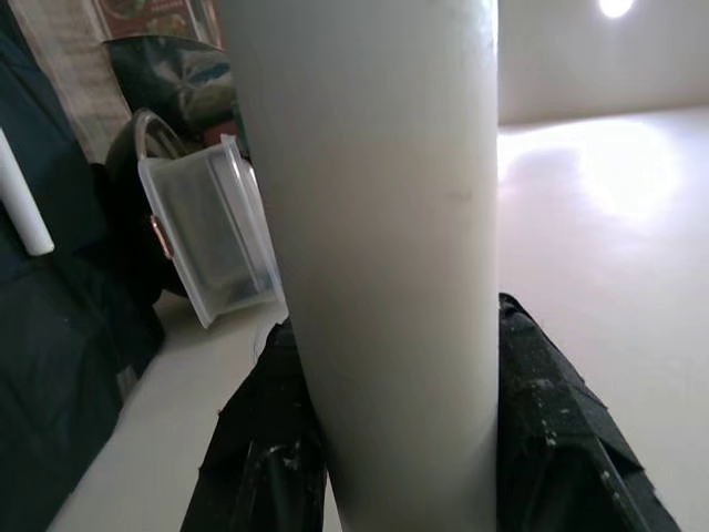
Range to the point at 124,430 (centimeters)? 48.2cm
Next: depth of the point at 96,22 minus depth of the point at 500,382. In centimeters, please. 75.9cm
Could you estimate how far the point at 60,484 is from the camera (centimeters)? 38.7cm
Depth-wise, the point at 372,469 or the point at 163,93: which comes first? the point at 372,469
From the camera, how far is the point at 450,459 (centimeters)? 6.1cm
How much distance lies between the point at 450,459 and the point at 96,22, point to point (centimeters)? 101.8cm
